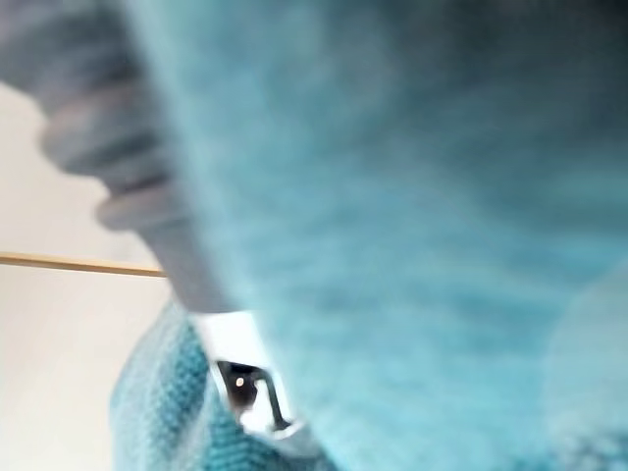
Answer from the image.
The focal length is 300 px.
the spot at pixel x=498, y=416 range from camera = 2.6 inches
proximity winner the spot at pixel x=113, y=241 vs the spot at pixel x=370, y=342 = the spot at pixel x=370, y=342
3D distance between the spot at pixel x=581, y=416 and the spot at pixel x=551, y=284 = 1.3 inches
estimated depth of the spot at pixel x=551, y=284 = 2.3 inches
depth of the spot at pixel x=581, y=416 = 2.5 inches
